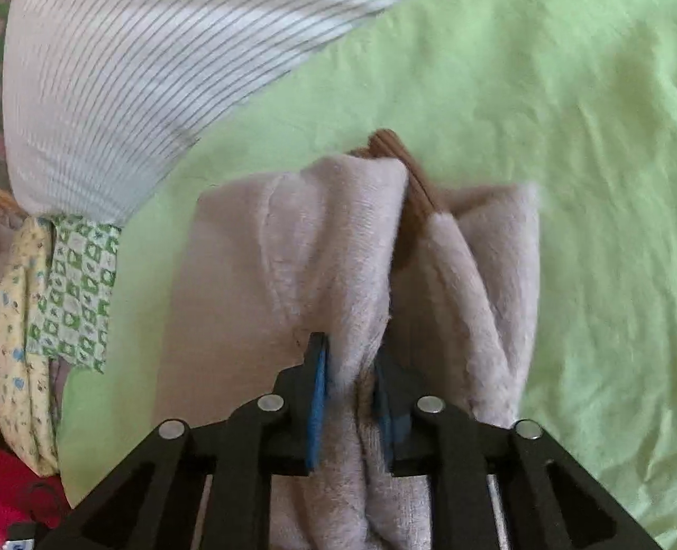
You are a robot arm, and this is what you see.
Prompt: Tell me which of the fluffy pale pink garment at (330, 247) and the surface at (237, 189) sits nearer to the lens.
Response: The fluffy pale pink garment at (330, 247)

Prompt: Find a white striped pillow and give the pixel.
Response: (149, 68)

